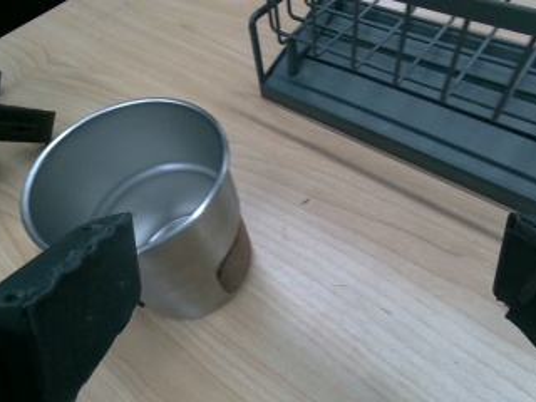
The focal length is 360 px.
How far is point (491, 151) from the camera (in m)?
0.205
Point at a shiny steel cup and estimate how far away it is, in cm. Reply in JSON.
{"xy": [136, 161], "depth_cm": 18.0}
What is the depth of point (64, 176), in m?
0.154
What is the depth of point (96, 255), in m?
0.070
